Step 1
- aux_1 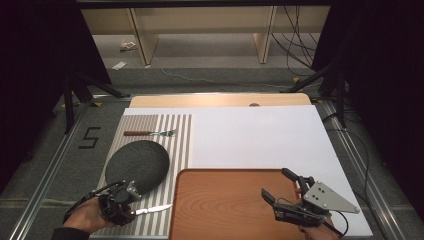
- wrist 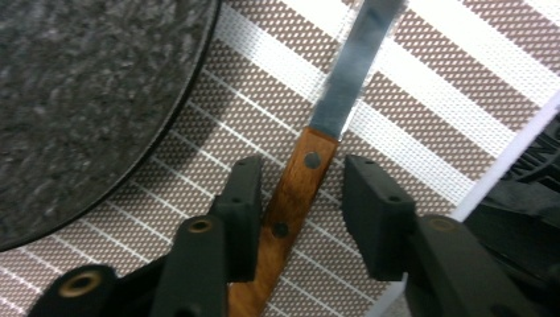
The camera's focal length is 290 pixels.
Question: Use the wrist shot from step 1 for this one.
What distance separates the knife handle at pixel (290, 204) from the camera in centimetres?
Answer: 9.3 cm

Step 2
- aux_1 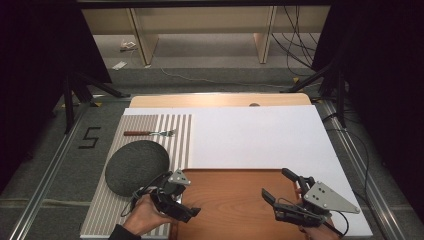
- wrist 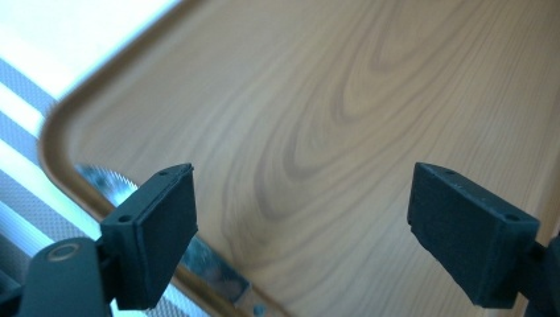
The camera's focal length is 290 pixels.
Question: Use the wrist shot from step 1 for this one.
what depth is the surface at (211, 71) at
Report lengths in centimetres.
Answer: 10.7 cm

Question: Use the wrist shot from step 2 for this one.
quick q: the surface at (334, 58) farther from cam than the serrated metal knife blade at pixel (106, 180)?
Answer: yes

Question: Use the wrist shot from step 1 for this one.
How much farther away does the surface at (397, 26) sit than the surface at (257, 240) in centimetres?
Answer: 2.1 cm

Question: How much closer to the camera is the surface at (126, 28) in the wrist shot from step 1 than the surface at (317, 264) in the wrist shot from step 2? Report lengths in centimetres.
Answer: 6.2 cm

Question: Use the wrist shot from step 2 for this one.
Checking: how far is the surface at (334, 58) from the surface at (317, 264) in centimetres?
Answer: 13.1 cm

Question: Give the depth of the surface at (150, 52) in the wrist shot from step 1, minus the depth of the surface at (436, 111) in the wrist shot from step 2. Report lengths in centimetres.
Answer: -10.1 cm

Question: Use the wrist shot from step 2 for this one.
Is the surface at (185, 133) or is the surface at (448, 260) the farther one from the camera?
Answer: the surface at (185, 133)

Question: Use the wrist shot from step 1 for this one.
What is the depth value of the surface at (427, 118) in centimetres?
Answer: 10.5 cm

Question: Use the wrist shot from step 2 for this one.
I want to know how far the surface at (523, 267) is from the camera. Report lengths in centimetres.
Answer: 6.4 cm

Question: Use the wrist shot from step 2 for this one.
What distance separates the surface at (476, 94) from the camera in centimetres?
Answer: 20.1 cm

